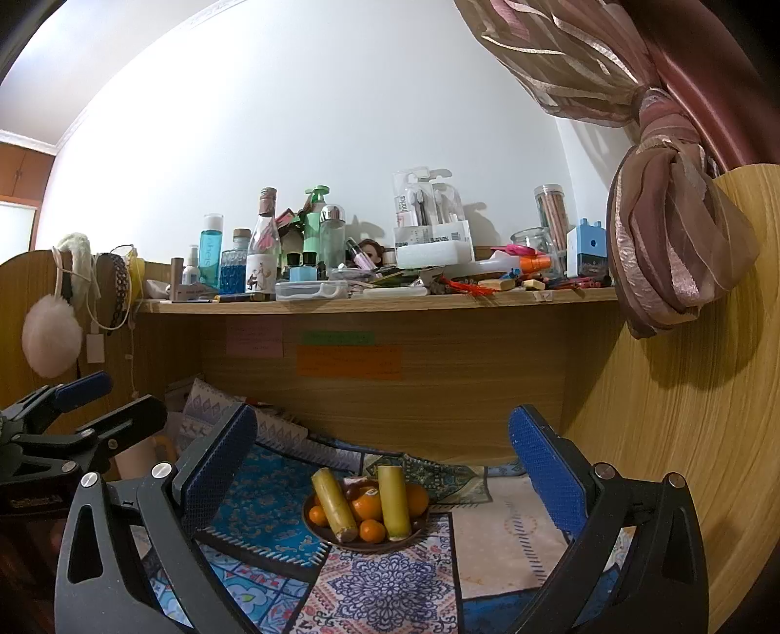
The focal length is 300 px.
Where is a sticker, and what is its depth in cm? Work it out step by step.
Pixel: (323, 362)
Edges: (348, 378), (349, 345)
Size in pixels = sqrt((349 - 348)**2 + (378 - 345)**2) = 33 px
True size ~ 6.2 cm
Distance from the camera = focal length * true size / size in pixels = 300 * 6.2 / 33 = 56.4 cm
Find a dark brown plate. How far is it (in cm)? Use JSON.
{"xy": [361, 546], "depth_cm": 32.5}
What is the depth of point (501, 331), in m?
0.51
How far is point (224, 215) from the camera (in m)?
0.61
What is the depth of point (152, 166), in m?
0.66
